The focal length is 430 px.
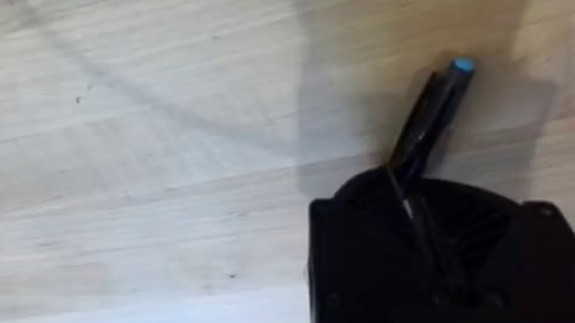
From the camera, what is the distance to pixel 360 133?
198 mm

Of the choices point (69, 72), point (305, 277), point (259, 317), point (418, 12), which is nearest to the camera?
point (418, 12)

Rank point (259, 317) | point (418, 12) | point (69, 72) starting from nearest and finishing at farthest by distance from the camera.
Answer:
point (418, 12)
point (69, 72)
point (259, 317)

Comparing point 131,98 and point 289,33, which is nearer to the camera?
point 289,33

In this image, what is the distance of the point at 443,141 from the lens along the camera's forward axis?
19.7 centimetres

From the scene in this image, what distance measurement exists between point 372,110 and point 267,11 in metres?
0.062

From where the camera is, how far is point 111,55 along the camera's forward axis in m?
0.188

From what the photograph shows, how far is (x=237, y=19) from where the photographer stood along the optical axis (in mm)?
173

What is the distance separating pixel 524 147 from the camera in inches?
7.63

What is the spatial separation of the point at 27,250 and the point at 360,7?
0.797 ft

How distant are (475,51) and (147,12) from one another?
0.436 ft

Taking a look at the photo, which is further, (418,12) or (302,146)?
(302,146)

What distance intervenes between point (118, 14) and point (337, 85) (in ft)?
0.309

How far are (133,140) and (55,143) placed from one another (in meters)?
0.041

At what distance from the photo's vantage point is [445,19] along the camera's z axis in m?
0.165

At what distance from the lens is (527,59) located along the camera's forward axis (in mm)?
171

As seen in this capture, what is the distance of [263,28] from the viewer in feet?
0.573

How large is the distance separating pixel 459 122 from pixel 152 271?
0.199m

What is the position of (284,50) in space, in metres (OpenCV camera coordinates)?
(-0.001, -0.046, 0.179)

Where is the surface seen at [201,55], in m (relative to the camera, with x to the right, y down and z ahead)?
(-0.036, -0.045, 0.184)

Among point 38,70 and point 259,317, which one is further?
point 259,317

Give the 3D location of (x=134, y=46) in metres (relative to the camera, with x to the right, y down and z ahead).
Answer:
(-0.065, -0.049, 0.185)

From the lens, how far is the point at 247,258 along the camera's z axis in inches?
10.06
